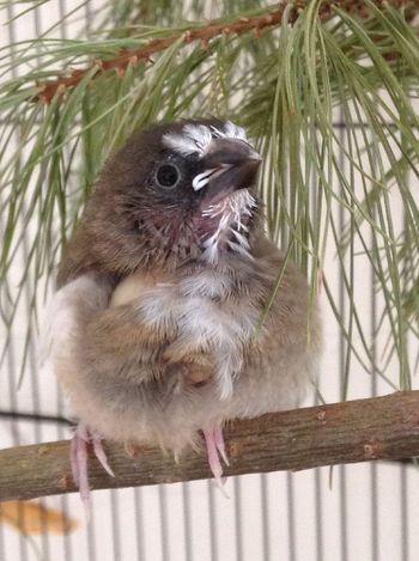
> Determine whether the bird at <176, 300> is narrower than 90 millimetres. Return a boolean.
true
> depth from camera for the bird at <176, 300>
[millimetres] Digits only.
299
